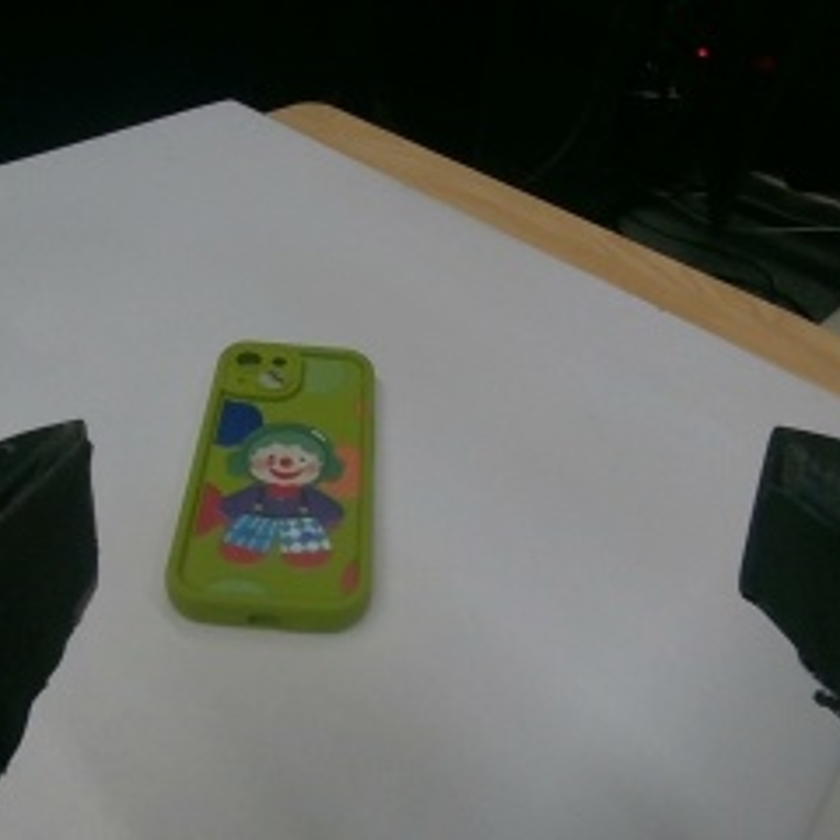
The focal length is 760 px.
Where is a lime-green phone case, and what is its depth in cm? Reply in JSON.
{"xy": [267, 561], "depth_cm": 28.2}
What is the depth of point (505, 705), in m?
0.26
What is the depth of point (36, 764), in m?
0.23
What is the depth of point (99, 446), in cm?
33.6
